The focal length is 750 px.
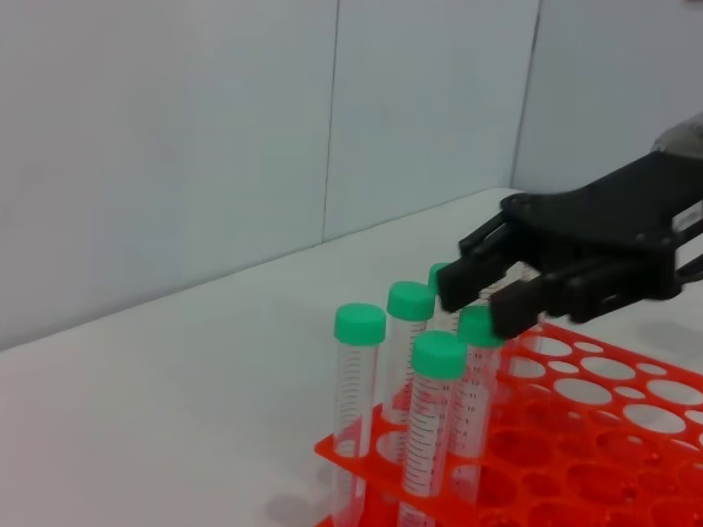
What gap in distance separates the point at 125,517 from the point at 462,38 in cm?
64.0

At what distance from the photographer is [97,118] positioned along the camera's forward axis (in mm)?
506

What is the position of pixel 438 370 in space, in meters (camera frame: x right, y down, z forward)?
(0.032, 0.040, 0.281)

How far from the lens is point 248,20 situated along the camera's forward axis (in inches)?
22.89

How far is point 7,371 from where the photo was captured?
470mm

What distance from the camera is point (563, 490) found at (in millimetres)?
316

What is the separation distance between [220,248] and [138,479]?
28.2 cm

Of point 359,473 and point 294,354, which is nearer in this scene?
point 359,473

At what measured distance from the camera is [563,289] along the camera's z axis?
29.9 cm

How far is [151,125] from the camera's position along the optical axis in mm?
542

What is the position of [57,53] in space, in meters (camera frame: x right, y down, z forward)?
(-0.185, -0.132, 0.470)

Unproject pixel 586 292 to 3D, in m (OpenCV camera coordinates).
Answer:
(0.093, 0.012, 0.300)

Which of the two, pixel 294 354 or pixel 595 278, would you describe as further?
pixel 294 354

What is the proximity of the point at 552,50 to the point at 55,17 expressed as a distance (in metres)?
0.663

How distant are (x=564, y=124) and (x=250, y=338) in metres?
0.594

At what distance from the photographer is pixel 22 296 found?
1.660 ft

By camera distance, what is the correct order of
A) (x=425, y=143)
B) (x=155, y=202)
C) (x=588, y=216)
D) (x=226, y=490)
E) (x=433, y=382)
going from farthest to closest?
(x=425, y=143), (x=155, y=202), (x=226, y=490), (x=588, y=216), (x=433, y=382)

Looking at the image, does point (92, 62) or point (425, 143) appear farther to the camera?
point (425, 143)

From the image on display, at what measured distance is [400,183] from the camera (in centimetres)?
82.1

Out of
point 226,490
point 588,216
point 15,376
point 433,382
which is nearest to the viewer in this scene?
point 433,382

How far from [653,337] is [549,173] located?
1.417ft

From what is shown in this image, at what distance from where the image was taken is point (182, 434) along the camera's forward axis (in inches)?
16.68

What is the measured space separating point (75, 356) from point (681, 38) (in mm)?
736
